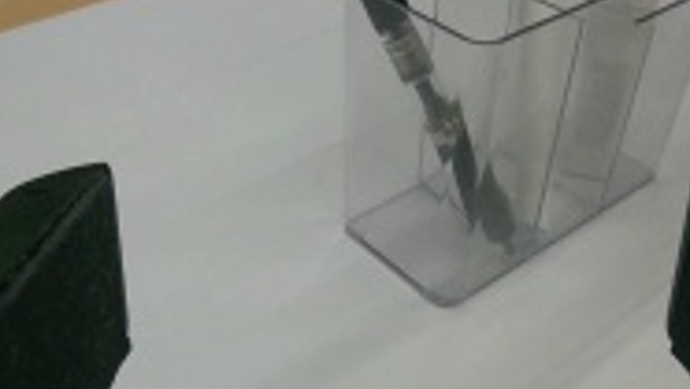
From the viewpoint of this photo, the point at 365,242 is 30.2 cm away.
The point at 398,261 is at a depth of 28.8 cm.
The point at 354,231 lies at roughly 30.5 cm from the camera.
